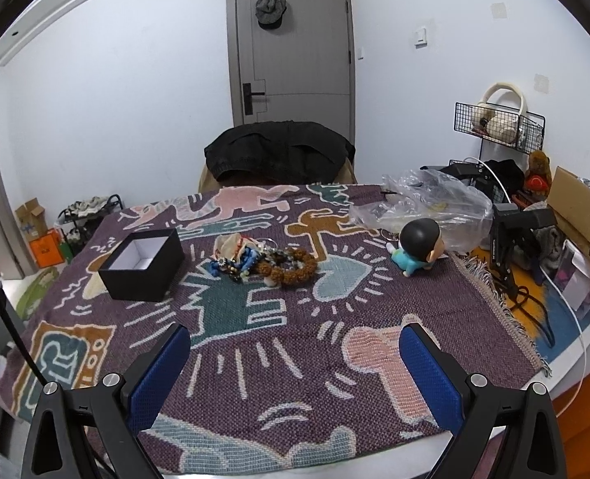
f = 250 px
**Looking at this photo, what's the depth of the patterned purple cloth located at column 290, row 340? Measure in metres.**
0.266 meters

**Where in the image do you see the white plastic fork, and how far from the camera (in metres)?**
Not found

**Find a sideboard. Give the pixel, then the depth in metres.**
Not in this picture

